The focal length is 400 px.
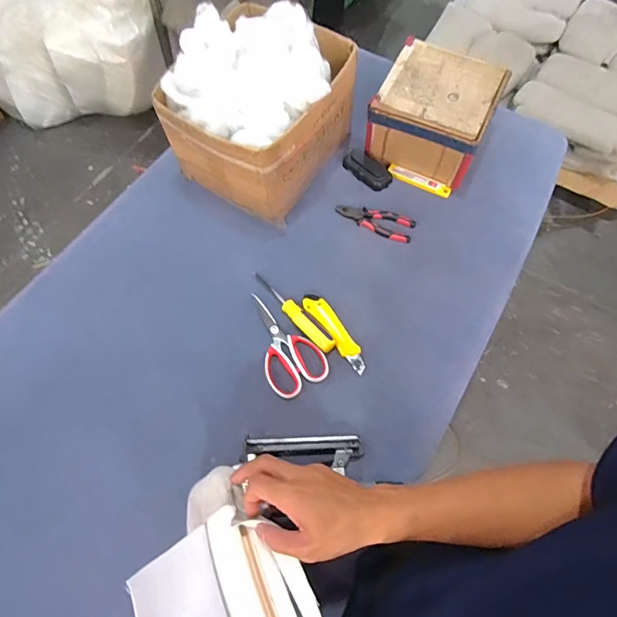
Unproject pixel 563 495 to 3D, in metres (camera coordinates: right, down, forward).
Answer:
(0.218, 0.160, 0.339)

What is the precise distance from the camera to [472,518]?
1.180 ft

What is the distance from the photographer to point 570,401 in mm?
1373

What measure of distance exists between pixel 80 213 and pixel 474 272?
5.265 ft

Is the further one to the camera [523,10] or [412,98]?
[523,10]

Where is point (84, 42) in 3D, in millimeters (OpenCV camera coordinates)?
(-830, -984, 1511)

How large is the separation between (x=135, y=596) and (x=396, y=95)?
2.751 ft

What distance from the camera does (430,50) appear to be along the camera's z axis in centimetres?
80.3

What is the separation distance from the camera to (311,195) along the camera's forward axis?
81.6 cm

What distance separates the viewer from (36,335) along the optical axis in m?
0.660

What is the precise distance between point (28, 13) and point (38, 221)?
29.14 inches

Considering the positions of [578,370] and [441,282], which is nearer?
[441,282]

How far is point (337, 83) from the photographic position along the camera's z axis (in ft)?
2.282

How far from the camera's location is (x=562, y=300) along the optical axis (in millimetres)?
1505

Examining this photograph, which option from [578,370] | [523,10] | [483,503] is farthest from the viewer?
[523,10]

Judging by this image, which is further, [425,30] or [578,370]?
[425,30]

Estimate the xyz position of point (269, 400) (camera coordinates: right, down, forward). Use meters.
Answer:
(-0.064, 0.150, 0.661)

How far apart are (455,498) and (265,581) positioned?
212mm

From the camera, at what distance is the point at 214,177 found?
2.510 ft

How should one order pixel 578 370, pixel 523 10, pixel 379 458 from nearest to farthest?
pixel 379 458
pixel 578 370
pixel 523 10

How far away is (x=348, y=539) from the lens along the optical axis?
37.3cm

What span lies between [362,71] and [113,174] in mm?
1326

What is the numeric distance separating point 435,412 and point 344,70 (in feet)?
1.983
